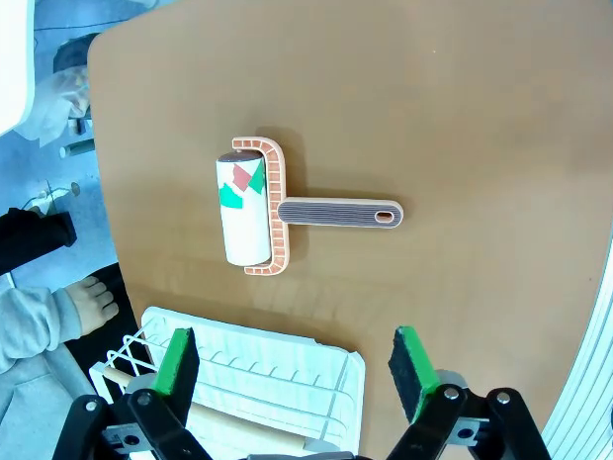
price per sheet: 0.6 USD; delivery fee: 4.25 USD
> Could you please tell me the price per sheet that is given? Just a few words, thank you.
0.6 USD
> How far into the scene is the lint roller at <252, 213>, counting from the camera?
12.6 inches
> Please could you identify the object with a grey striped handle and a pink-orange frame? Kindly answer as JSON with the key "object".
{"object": "lint roller"}
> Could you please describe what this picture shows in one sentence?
A lint roller with a striped handle lies on a brown tabletop near a white rack, with two green-tipped gripper fingers at the bottom of the view and part of a person at the left.
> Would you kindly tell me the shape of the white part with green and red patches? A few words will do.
A cylinder
